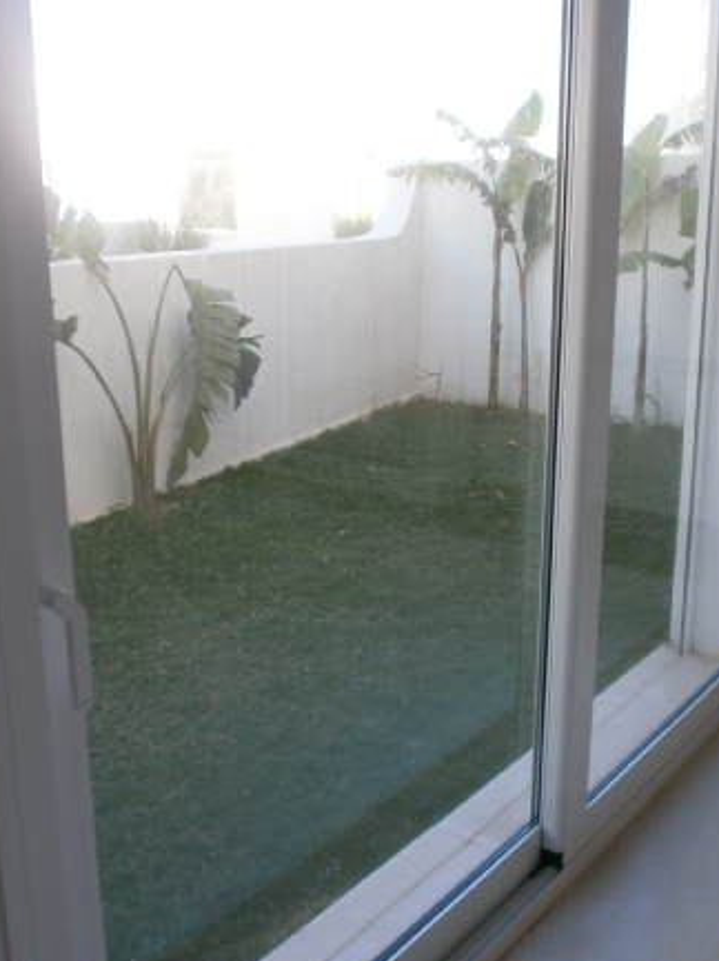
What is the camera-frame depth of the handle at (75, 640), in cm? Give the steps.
Edges: (44, 584), (86, 713)
Physical size parallel to the image plane ~ 14.8 cm
Size in the image = sqrt((86 - 44)**2 + (713 - 584)**2) = 136 px
Focal length ~ 1110 px
Distance from the camera = focal length * physical size / size in the image = 1110 * 14.8 / 136 = 120.8 cm
